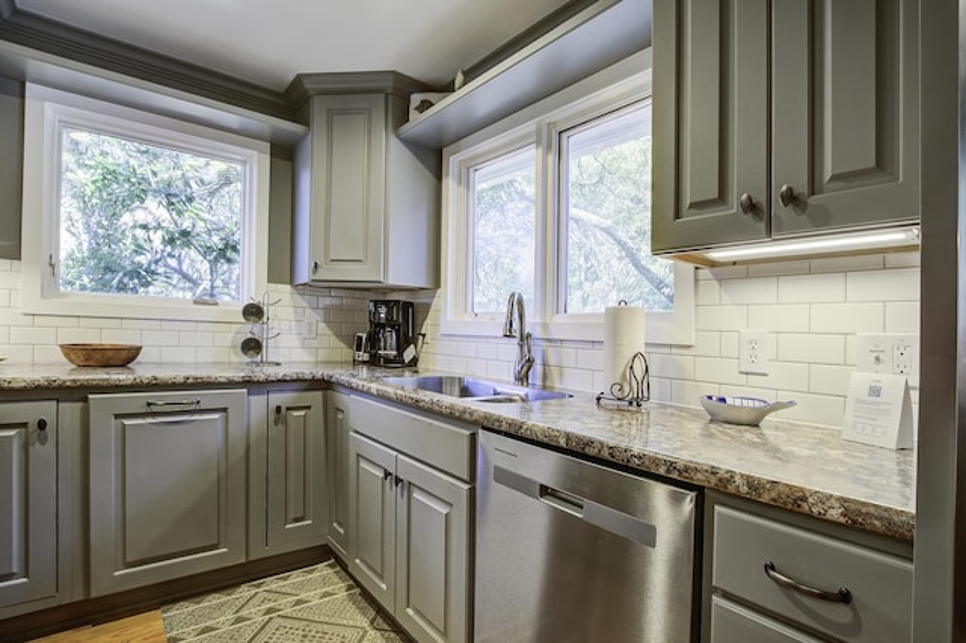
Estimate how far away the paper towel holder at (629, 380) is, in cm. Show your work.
Edge pixels: (644, 353), (597, 406)
True size ≈ 21.7 cm
Size in the image = √((644 - 597)² + (406 - 353)²) = 71 px
Focal length ≈ 510 px
Depth = focal length × true size / size in the image = 510 × 21.7 / 71 = 155.9 cm
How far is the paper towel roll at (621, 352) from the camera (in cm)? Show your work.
Edge pixels: (624, 304), (624, 387)
True size ≈ 25.7 cm
Size in the image = 387 - 304 = 83 px
Depth = focal length × true size / size in the image = 510 × 25.7 / 83 = 157.9 cm
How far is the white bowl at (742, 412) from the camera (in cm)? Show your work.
Edge pixels: (700, 398), (795, 405)
True size ≈ 23.9 cm
Size in the image = √((795 - 700)² + (405 - 398)²) = 95 px
Depth = focal length × true size / size in the image = 510 × 23.9 / 95 = 128.3 cm
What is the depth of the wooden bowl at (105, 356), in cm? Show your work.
Edge pixels: (60, 351), (141, 351)
True size ≈ 35.9 cm
Size in the image = 141 - 60 = 81 px
Depth = focal length × true size / size in the image = 510 × 35.9 / 81 = 226.0 cm
